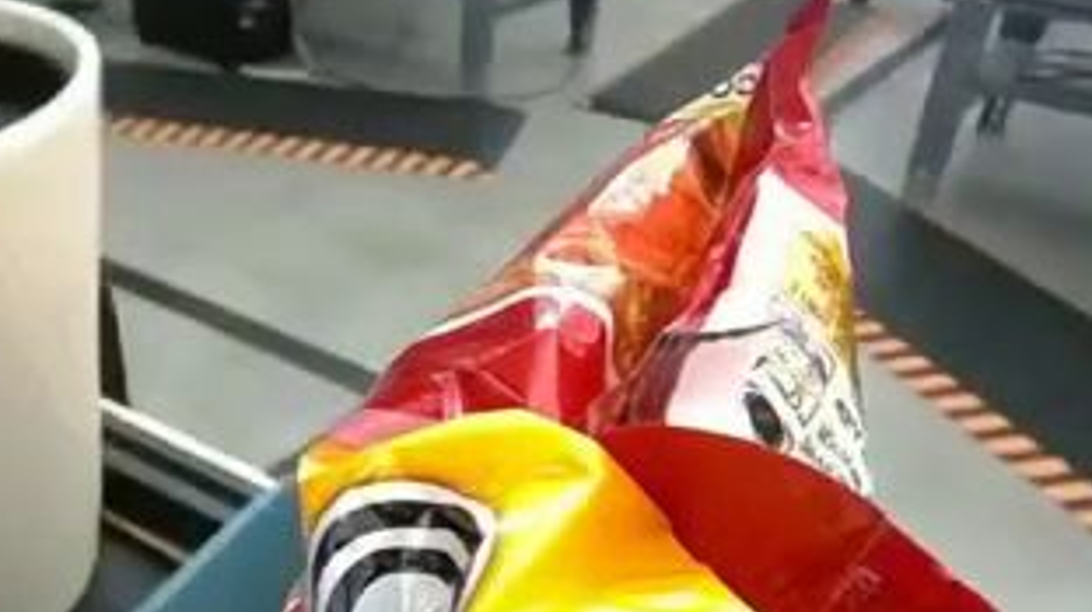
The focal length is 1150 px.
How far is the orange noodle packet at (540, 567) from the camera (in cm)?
7.9
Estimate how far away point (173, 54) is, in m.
3.249
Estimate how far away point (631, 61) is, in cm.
321.7
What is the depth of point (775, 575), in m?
0.078
